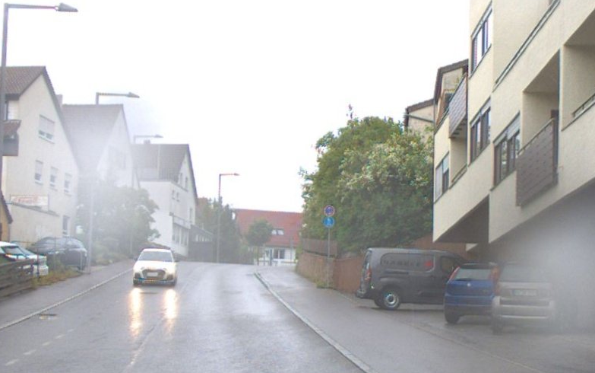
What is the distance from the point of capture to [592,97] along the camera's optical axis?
2479 centimetres

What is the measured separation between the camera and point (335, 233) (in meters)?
56.8

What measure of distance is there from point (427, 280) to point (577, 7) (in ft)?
48.4

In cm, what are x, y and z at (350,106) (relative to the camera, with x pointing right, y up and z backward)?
(267, 379, -6151)

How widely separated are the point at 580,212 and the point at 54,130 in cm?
5662

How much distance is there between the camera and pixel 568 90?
2477cm

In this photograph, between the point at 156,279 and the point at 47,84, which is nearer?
the point at 156,279

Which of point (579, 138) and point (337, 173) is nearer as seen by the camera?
point (579, 138)

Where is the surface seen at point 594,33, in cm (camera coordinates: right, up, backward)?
(580, 285, -2380)

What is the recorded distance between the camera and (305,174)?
5733 cm

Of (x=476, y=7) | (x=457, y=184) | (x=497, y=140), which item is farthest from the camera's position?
(x=457, y=184)

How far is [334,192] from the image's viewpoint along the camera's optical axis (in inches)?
2079

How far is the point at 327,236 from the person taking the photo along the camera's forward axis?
62.2m

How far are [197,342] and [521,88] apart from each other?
10554 mm

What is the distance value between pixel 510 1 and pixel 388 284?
9011mm

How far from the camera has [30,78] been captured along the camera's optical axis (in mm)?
76154

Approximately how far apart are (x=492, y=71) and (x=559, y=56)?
28.5 ft

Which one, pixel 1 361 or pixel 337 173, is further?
pixel 337 173

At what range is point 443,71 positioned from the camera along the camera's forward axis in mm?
66282

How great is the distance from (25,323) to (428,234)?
24180 mm

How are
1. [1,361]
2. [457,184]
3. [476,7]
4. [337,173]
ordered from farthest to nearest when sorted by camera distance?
[337,173], [457,184], [476,7], [1,361]

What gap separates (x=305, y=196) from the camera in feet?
189

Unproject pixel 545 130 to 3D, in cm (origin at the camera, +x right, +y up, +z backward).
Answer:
(591, 127, -2895)
